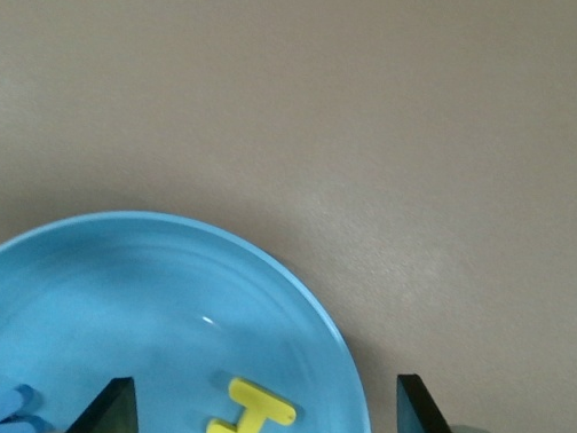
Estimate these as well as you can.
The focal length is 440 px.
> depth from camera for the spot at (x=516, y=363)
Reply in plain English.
Measured from the camera, the spot at (x=516, y=363) is 21 centimeters away.
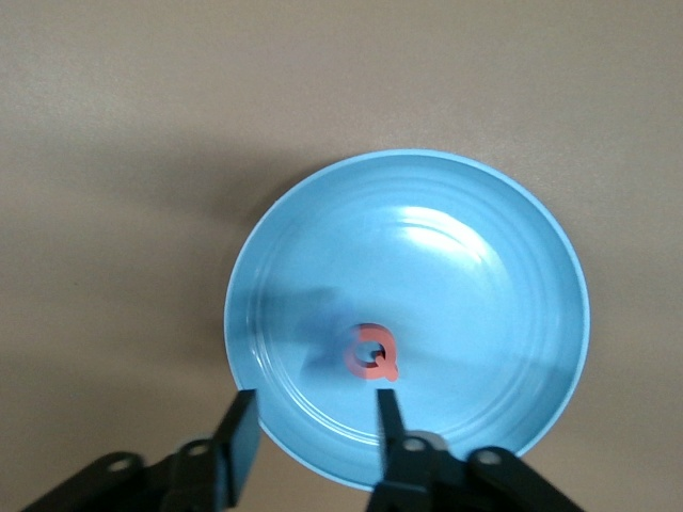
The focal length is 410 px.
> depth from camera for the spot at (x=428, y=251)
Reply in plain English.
Measured from the camera, the spot at (x=428, y=251) is 24 centimeters away.
